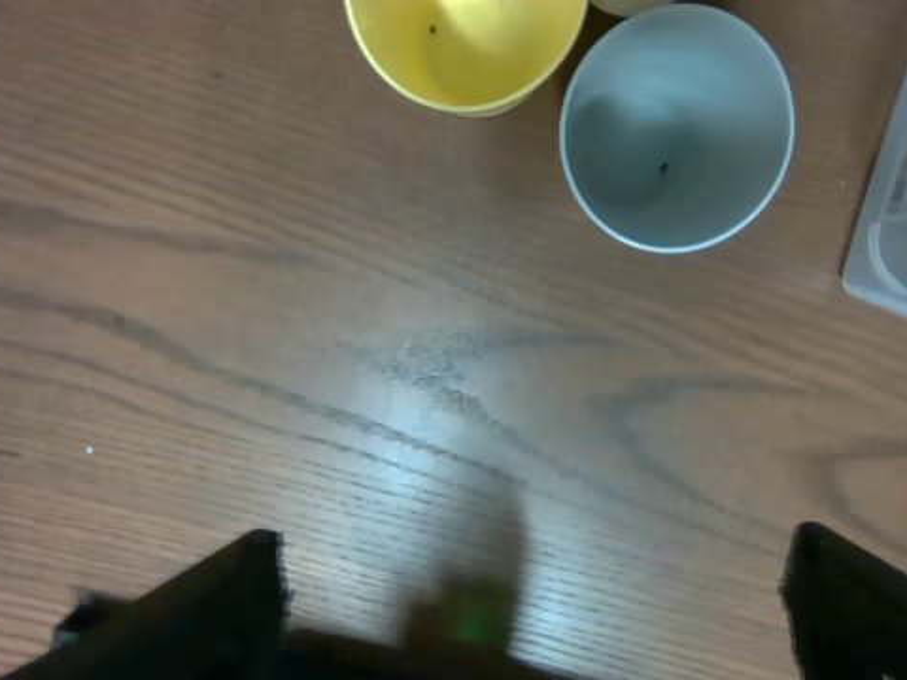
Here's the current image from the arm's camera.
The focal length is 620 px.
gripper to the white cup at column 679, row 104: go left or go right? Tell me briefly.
Measured against the claw, the white cup at column 679, row 104 lies right.
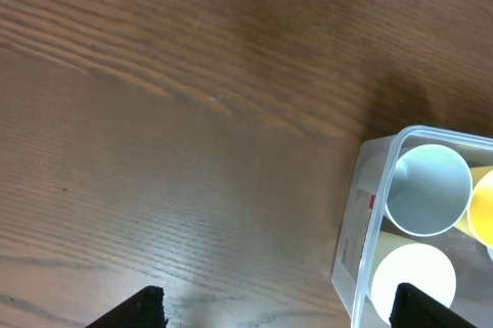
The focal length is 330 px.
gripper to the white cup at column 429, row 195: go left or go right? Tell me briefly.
Measured against the claw, the white cup at column 429, row 195 lies right.
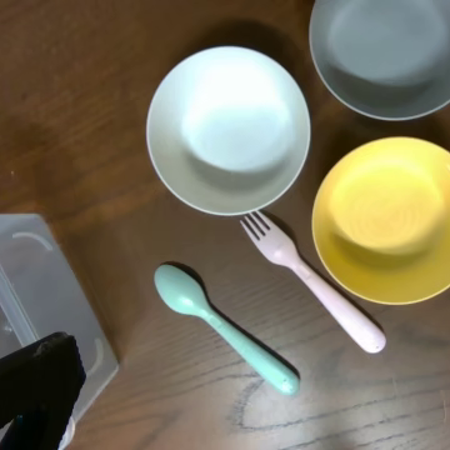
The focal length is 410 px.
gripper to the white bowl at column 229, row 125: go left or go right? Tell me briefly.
Measured against the claw, the white bowl at column 229, row 125 lies left.
